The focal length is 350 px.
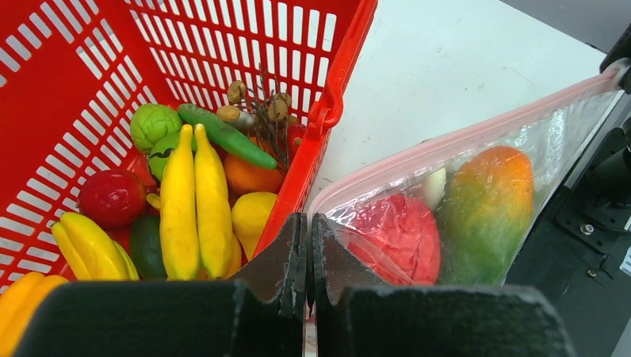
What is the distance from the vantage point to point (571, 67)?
56.3cm

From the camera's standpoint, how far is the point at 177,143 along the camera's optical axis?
39.7 centimetres

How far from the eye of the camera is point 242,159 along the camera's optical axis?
35.9cm

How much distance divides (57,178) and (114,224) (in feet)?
0.457

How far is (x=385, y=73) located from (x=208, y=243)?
39.0 centimetres

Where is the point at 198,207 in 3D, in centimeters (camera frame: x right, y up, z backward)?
(-12.6, -3.1, -36.8)

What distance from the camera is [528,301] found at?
33 mm

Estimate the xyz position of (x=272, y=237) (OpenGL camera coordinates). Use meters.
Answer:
(-0.025, -0.033, -0.195)

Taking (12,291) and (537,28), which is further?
(537,28)

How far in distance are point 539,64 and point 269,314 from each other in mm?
675

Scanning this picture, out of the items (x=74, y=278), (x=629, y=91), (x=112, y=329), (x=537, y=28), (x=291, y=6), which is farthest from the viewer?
(x=537, y=28)

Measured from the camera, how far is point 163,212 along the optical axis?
34.7 centimetres

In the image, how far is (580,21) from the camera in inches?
24.37

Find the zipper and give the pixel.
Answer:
(449, 137)

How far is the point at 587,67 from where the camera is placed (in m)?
0.563

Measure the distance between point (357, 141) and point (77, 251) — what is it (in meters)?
0.371

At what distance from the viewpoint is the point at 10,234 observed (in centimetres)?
34.6

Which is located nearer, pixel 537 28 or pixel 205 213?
pixel 205 213
